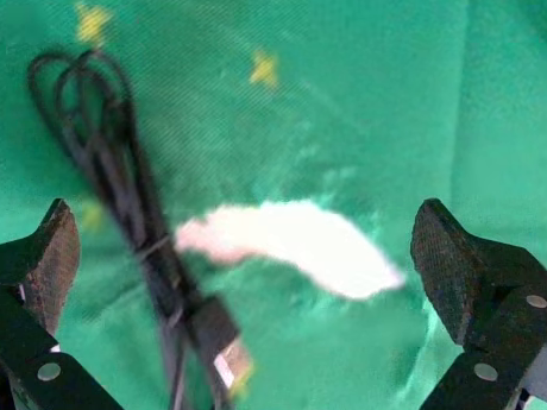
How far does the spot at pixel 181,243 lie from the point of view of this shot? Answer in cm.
Approximately 19.9 cm

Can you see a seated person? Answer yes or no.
No

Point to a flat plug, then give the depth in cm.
136,213, 19.0 cm

